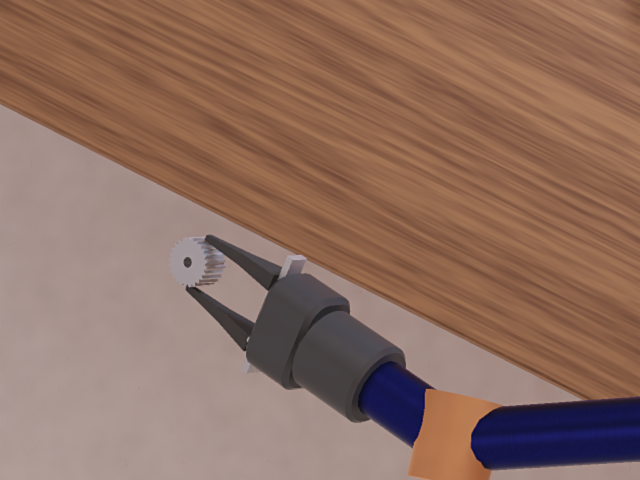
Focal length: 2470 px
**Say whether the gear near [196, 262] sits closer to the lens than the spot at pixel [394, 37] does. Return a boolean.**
True

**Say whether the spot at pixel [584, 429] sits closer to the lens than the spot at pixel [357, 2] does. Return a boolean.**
True

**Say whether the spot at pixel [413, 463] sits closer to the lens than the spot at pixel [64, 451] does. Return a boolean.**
True

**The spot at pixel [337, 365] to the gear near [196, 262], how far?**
Around 0.15 m

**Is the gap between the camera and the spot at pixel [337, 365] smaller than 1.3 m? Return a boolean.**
False

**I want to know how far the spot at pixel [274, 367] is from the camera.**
Around 1.67 m

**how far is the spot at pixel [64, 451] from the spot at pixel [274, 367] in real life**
Around 0.97 m

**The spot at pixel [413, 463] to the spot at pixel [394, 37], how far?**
Around 0.50 m

